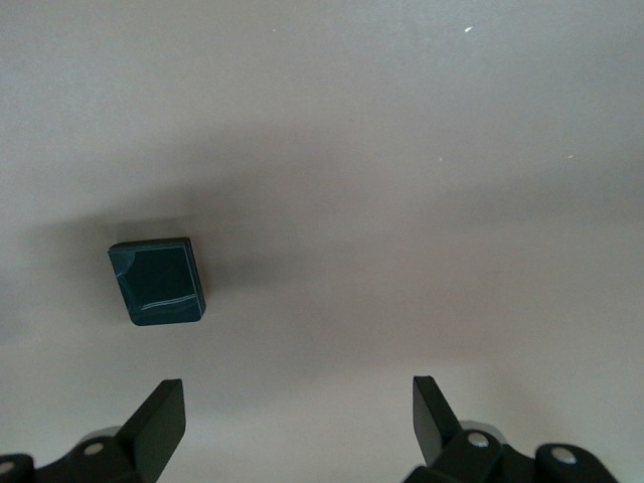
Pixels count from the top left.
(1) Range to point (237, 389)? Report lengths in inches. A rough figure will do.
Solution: roughly 17 inches
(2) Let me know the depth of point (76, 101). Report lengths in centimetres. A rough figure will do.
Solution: roughly 31 centimetres
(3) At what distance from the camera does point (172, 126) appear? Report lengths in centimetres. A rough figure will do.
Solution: roughly 32 centimetres
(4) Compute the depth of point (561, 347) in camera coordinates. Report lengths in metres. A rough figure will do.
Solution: roughly 0.40 metres
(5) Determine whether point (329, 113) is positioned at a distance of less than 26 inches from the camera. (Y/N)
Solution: Y
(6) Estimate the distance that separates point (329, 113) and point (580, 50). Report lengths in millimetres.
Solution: roughly 196 millimetres
